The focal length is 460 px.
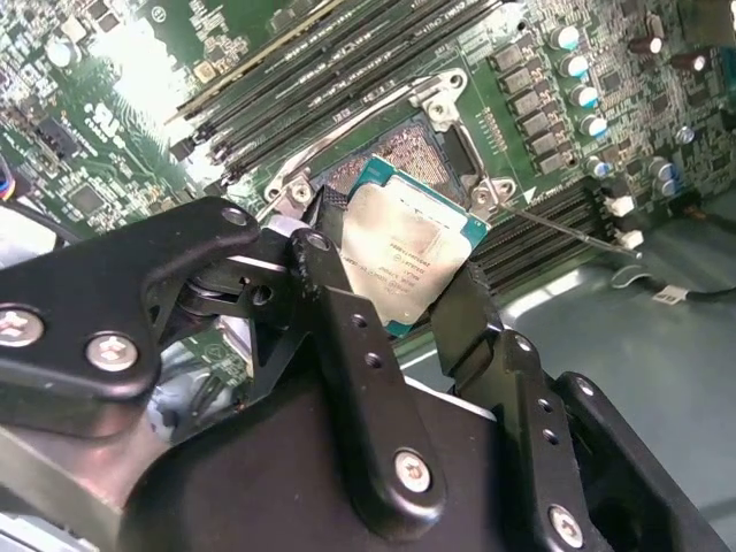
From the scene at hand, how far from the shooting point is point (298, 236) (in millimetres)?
116

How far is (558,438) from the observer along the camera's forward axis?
88mm

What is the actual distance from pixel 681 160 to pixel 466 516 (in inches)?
8.78

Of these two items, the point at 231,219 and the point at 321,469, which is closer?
the point at 321,469

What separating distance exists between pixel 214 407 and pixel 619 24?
30.4 cm

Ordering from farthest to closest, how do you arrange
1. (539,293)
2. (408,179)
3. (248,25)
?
(539,293) → (248,25) → (408,179)

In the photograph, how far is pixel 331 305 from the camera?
89 mm

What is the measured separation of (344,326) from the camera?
0.278 ft

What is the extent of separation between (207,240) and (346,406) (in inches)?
1.84

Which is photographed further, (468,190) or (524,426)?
(468,190)

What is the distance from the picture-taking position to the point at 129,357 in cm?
6.3

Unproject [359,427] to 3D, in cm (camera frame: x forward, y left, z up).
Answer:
(6.7, 0.1, -2.3)

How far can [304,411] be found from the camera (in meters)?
0.073

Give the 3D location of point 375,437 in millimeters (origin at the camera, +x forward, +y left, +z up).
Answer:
(65, -1, -24)

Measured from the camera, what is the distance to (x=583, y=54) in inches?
7.51

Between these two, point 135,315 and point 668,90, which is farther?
point 668,90

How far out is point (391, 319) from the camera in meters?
0.163

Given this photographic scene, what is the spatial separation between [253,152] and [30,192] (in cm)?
10.6

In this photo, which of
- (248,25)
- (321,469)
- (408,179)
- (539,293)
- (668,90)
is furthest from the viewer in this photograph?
(539,293)

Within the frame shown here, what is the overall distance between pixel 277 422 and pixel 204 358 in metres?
0.211

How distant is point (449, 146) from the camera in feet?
0.675

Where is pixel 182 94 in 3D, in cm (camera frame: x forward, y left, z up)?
(19.0, 7.7, 7.5)

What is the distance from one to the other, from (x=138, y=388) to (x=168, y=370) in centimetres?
24.7
